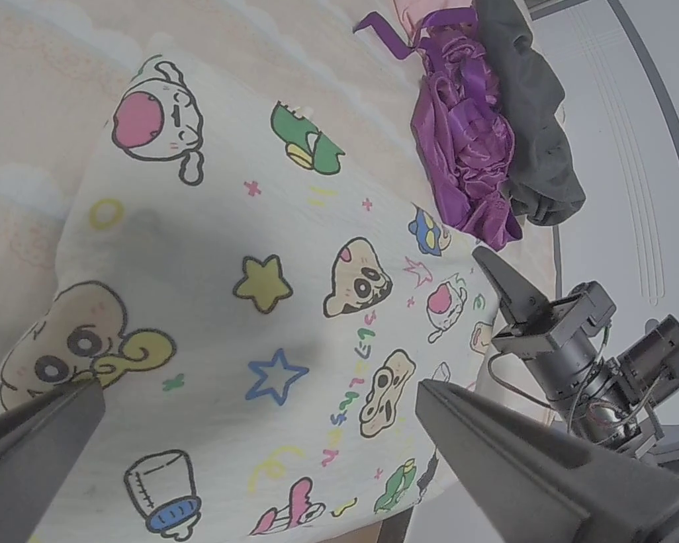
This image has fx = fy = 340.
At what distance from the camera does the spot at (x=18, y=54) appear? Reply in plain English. 0.079 meters or so.
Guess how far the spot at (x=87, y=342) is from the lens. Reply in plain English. About 0.079 meters from the camera.
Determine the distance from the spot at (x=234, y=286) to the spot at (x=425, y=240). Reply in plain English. About 0.148 meters, straight-line.
